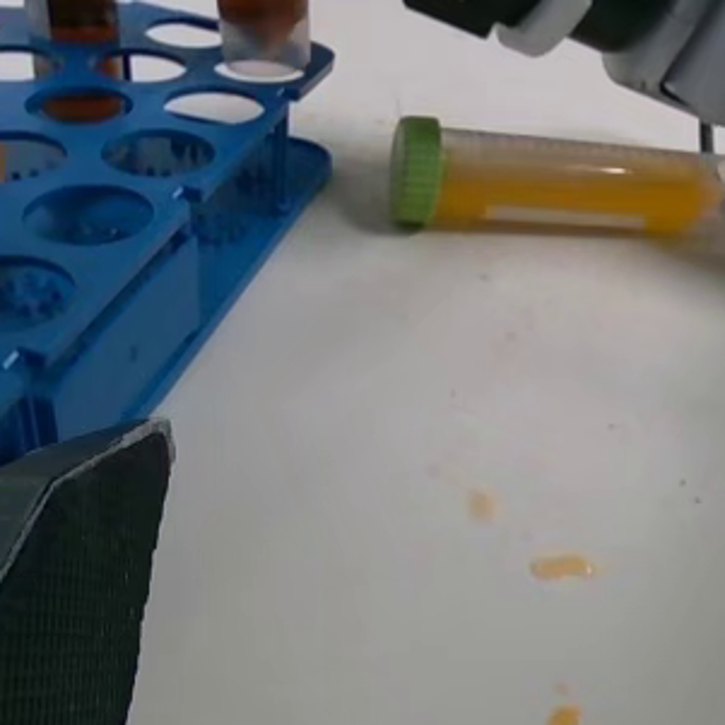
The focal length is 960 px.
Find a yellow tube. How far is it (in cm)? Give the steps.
Location: (567, 189)
Endpoints: (563, 233), (567, 141)
Apparent span = √((567 − 563)² + (233 − 141)²) = 92 px
Physical span ≈ 3.0 cm
Depth = focal length × physical span / apparent span = 960 × 3.0 / 92 = 31.3 cm
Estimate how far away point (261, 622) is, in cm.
18.4
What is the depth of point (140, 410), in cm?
22.1
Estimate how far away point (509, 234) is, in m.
0.320
